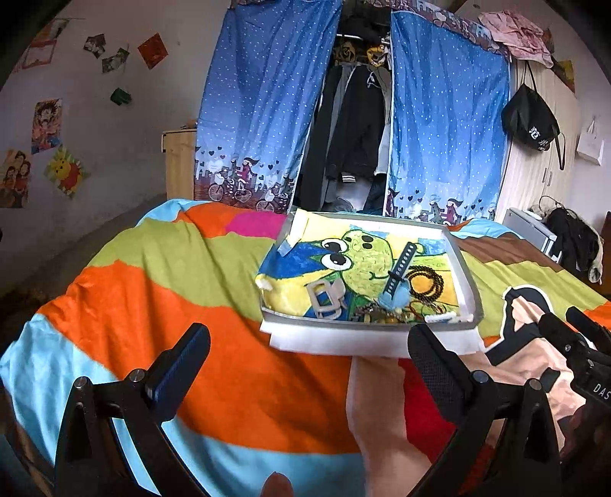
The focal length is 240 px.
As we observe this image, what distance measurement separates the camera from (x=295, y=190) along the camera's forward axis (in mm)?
1140

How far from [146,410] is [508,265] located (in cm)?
69.8

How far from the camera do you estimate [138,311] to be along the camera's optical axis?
27.1cm

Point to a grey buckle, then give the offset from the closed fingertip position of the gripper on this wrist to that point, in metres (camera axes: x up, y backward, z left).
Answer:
[325,300], offset (-0.026, -0.194, -0.026)

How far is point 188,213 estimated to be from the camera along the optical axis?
60.5cm

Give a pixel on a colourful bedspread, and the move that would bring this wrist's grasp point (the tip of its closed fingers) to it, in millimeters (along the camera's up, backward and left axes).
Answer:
(172, 306), offset (-42, -188, 210)

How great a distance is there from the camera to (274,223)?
0.568 meters

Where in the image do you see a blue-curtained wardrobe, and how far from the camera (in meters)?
(359, 126), 0.948 meters

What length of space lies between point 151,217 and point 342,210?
118.3 centimetres

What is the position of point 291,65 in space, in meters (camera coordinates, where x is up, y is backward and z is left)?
(0.881, -0.812, 0.070)

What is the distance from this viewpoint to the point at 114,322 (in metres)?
0.242

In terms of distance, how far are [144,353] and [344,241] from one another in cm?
39.7

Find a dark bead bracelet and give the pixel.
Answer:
[427, 281]

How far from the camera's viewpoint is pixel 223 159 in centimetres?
110.2

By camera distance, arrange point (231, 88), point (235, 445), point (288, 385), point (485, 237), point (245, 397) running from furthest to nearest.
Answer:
point (231, 88)
point (485, 237)
point (288, 385)
point (245, 397)
point (235, 445)

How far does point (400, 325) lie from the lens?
0.971ft

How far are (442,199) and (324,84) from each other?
2.592 feet

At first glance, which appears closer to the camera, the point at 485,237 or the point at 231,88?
the point at 485,237

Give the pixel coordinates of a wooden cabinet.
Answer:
(180, 164)

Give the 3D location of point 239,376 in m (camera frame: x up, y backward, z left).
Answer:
(-0.144, -0.250, 0.082)

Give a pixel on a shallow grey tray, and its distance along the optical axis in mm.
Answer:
(469, 283), 343 mm

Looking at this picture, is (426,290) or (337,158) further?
(337,158)

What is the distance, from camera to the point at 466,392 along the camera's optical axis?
54 millimetres
